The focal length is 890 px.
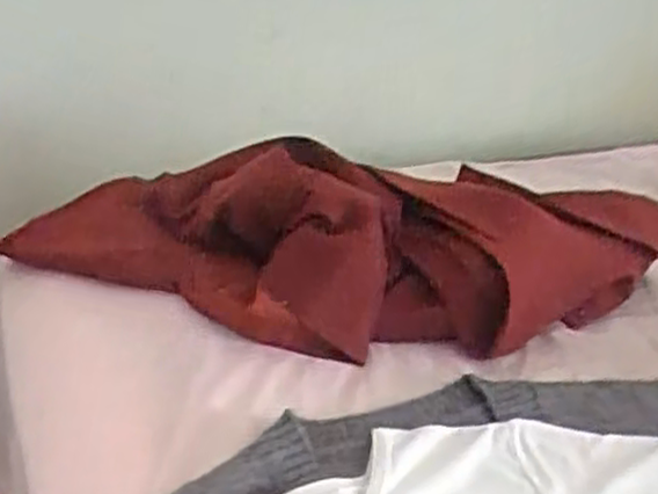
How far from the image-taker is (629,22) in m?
1.00

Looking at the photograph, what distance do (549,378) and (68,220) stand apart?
43.9 centimetres

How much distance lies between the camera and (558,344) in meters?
0.74

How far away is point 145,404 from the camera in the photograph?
66.3 cm

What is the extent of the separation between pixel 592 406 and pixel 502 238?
14.9 centimetres

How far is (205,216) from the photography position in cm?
78.8

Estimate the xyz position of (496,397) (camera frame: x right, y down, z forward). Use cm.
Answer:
(12.6, 11.3, 66.7)

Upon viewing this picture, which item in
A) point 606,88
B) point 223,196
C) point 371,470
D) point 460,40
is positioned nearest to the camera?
point 371,470

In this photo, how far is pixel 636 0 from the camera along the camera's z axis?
96.4 centimetres

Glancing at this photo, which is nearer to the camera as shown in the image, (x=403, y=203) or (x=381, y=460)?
(x=381, y=460)

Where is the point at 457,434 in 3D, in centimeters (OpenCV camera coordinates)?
(9.1, 13.3, 63.1)

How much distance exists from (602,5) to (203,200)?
1.577 ft

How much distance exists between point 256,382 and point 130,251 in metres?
0.20

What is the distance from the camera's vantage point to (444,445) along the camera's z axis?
61.9 centimetres

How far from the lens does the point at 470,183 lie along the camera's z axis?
2.498 ft

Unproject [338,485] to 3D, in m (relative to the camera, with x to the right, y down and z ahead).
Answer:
(0.006, 0.154, 0.577)

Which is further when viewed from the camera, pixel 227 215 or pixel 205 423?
pixel 227 215

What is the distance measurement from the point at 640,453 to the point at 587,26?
518 mm

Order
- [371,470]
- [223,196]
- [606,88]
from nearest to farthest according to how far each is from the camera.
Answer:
[371,470], [223,196], [606,88]

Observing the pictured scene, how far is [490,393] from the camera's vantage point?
2.204 feet

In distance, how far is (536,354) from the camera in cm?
72.2

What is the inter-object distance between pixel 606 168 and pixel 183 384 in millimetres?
599

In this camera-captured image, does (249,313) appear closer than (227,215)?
Yes
